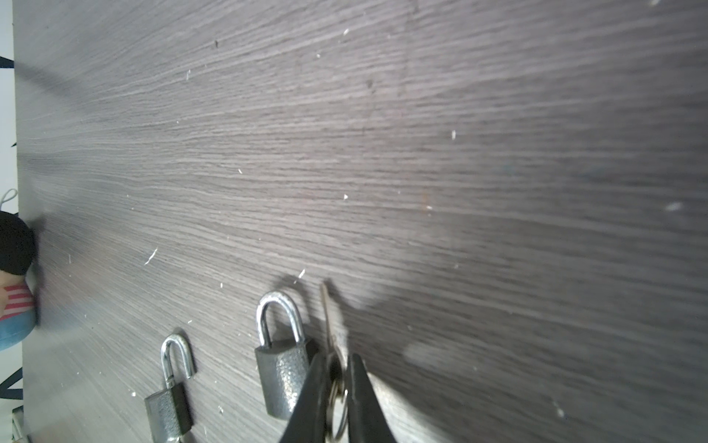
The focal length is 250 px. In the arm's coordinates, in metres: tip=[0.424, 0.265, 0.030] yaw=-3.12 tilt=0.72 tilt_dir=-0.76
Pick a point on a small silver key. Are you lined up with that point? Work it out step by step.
Small silver key: at (326, 314)
Spot straight below the gripper: (335, 365)
Gap right in the image: about -0.011 m
Gap up in the image: about 0.014 m
Image right, in the arm's axes = (cos(yaw), sin(yaw)) = (cos(-3.12), sin(-3.12)) = (-1.000, -0.022)
Image up, in the arm's axes = (-sin(yaw), cos(yaw)) = (0.022, -1.000)
Move = gap right * image right + gap up * image up = -0.011 * (-1.000, -0.022) + 0.014 * (0.022, -1.000) = (0.011, -0.014) m
New position = tip + move = (0.424, 0.265) + (0.011, -0.014) = (0.435, 0.251) m
Length of the move = sqrt(0.011^2 + (-0.014)^2) = 0.018 m
Lined up (within 0.02 m)? 0.018 < 0.02, so yes
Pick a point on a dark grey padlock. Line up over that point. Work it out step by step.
Dark grey padlock: at (283, 368)
Spot straight below the gripper: (335, 365)
Gap right in the image: about -0.026 m
Gap up in the image: about -0.007 m
Image right, in the arm's axes = (cos(yaw), sin(yaw)) = (cos(-3.12), sin(-3.12)) = (-1.000, -0.022)
Image up, in the arm's axes = (-sin(yaw), cos(yaw)) = (0.022, -1.000)
Move = gap right * image right + gap up * image up = -0.026 * (-1.000, -0.022) + (-0.007) * (0.022, -1.000) = (0.026, 0.008) m
New position = tip + move = (0.424, 0.265) + (0.026, 0.008) = (0.450, 0.273) m
Length of the move = sqrt(0.026^2 + 0.008^2) = 0.027 m
Lined up to begin with (within 0.02 m)? 0.027 >= 0.02, so no
